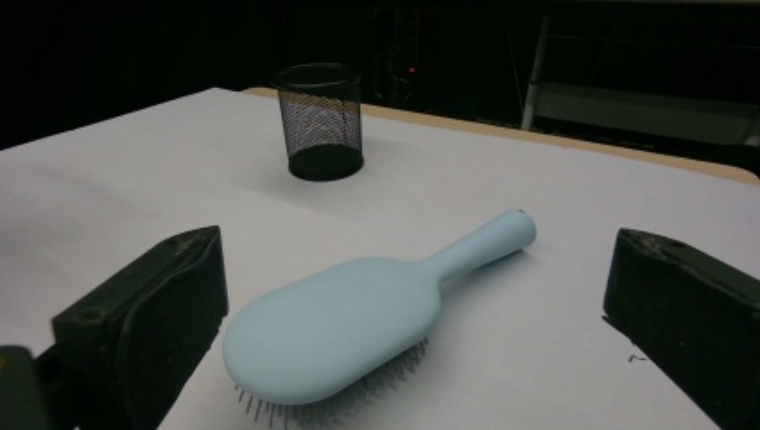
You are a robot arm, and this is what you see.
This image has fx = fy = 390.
<question>Tell me if the brush handle would slide into a 10mm opening without touching the sides. (Y/N)</question>
<answer>N</answer>
<question>Tell me if the cup would slide into a 110mm opening without touching the sides. (Y/N)</question>
<answer>Y</answer>
<question>The cup — real length in mm?</question>
<answer>About 127mm</answer>
<question>Which object has the greater depth, the cup or the brush handle?</question>
<answer>The cup</answer>
